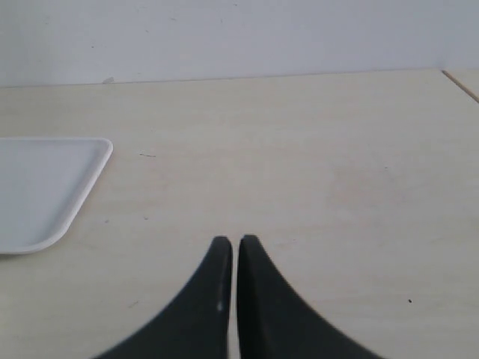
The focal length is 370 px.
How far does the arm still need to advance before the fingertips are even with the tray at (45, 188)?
293 mm.
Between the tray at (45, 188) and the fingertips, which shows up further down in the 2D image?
The fingertips.
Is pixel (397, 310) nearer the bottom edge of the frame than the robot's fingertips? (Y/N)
Y.
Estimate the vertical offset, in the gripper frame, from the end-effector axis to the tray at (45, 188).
Down by 103 mm.
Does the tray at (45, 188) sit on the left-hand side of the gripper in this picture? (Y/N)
Y.
